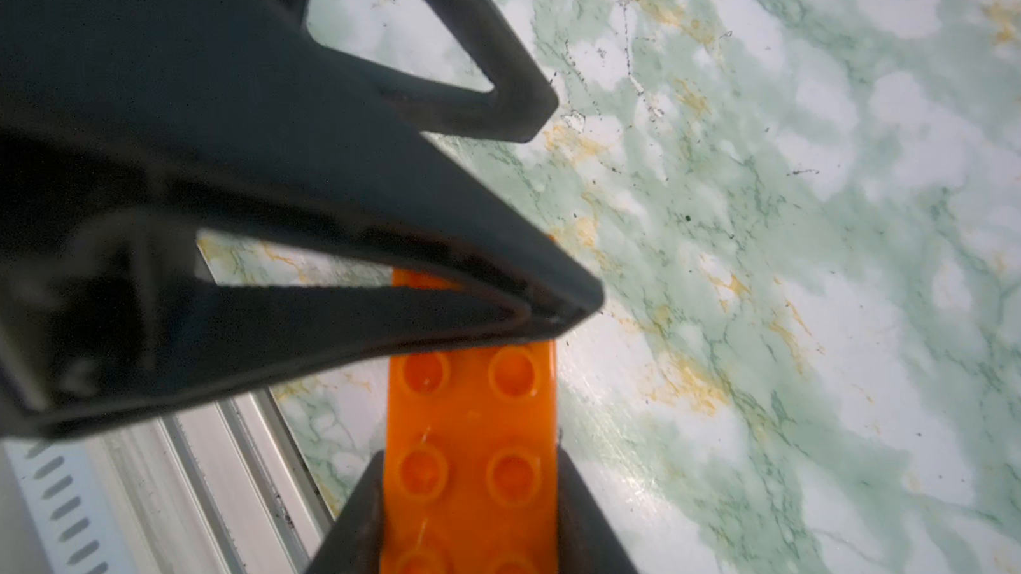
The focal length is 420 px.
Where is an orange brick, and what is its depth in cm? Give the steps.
Pixel: (471, 474)
Edge pixels: (384, 479), (556, 479)
Span in the image = 556 - 384 = 172 px
Actual span: about 3.1 cm
Distance from the camera = focal length * actual span / span in the image = 420 * 3.1 / 172 = 7.6 cm
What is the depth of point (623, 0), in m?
0.242
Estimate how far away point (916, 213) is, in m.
0.214
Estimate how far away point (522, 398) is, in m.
0.078
